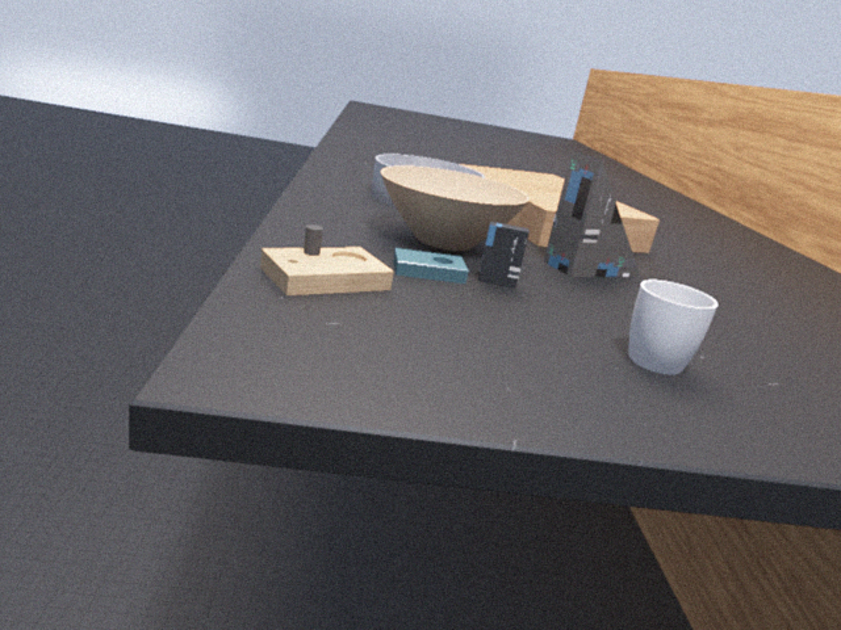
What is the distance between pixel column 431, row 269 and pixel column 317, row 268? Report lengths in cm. 11.0
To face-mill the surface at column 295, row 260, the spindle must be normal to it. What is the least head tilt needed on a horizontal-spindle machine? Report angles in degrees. 89
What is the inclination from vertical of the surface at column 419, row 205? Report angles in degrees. 32
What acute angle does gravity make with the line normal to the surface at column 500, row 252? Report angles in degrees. 90
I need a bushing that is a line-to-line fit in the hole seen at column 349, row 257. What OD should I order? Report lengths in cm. 2.9
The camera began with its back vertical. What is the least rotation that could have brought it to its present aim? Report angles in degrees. 22
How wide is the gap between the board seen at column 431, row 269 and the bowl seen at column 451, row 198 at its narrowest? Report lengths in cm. 3.7
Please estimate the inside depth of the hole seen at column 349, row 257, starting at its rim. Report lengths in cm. 0.4
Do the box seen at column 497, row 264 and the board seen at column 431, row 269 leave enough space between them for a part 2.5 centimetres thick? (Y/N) N.
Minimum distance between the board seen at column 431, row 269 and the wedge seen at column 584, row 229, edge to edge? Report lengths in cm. 11.7
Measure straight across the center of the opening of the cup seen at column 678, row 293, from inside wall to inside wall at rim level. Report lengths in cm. 4.8
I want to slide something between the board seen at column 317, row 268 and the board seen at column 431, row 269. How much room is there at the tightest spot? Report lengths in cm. 2.3
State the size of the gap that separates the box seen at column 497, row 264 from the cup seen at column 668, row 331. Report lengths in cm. 11.9
